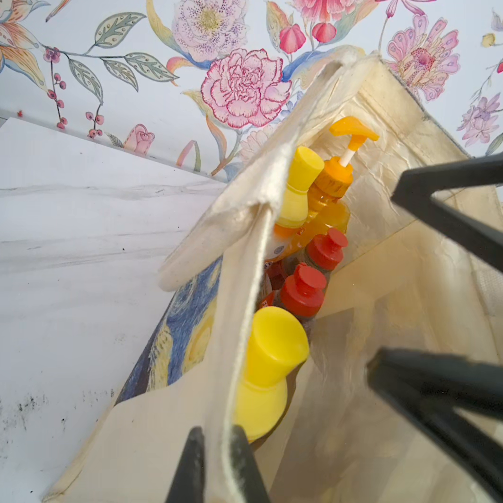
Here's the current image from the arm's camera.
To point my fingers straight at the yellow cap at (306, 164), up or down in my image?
Up
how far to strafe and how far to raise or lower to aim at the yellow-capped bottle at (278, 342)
Right by 2.4 cm, up by 0.4 cm
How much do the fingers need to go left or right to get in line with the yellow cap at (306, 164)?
Right by 7.2 cm
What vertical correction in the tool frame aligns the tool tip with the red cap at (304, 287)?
Down by 2.4 cm
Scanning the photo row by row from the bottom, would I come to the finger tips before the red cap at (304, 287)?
Yes
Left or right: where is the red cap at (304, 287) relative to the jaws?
Right
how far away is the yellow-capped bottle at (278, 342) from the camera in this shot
12.8 cm
